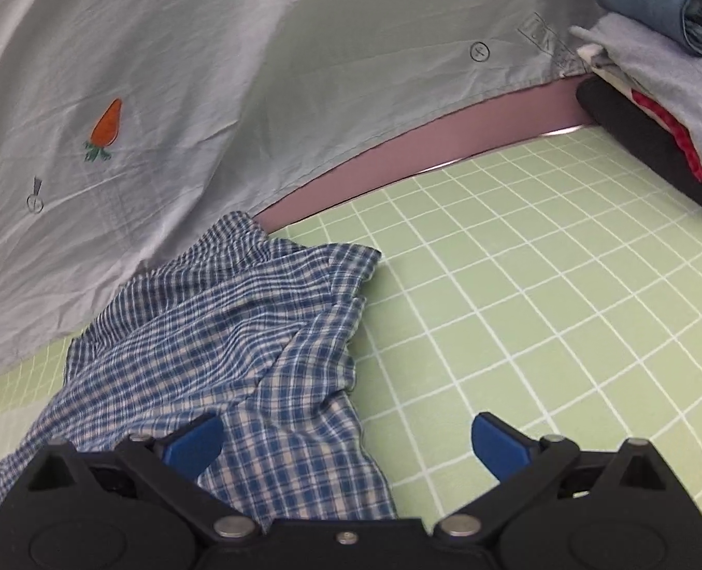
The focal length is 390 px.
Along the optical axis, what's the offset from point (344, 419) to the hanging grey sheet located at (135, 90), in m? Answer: 0.117
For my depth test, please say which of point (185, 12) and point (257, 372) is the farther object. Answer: point (185, 12)
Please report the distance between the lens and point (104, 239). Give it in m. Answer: 0.399
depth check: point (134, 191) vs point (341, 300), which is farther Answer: point (134, 191)
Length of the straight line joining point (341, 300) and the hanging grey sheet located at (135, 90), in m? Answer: 0.301
